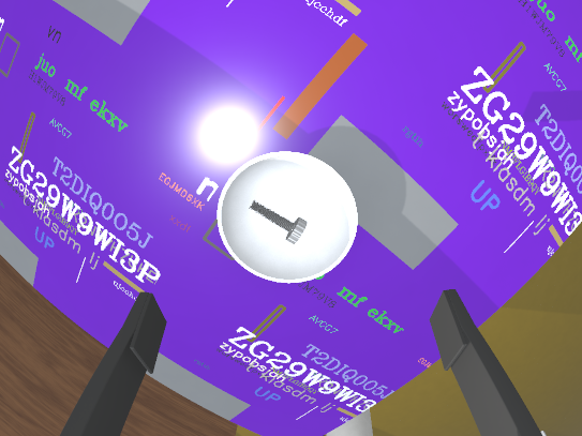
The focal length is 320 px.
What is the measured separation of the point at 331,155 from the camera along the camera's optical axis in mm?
228

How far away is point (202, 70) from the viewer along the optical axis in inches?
8.32

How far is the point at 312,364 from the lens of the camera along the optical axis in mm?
302

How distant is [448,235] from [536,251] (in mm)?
102

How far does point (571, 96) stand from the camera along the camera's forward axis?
0.187m

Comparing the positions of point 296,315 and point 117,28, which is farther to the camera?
point 296,315

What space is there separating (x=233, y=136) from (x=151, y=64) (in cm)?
8.7

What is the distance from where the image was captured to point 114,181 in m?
0.247

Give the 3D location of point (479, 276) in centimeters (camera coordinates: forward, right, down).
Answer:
(25.4, 17.0, 5.2)

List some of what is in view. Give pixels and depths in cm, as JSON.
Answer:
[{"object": "bowl", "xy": [291, 199], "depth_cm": 23.8}, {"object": "bolt", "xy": [282, 222], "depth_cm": 23.0}]

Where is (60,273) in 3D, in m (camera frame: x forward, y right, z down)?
(0.289, -0.254, 0.058)

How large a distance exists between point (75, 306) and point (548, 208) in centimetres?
49.7

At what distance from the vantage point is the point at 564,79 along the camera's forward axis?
18.4 cm

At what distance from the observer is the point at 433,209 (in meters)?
0.236

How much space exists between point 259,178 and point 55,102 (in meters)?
0.204

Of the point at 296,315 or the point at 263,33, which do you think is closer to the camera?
the point at 263,33

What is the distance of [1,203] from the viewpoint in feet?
0.868
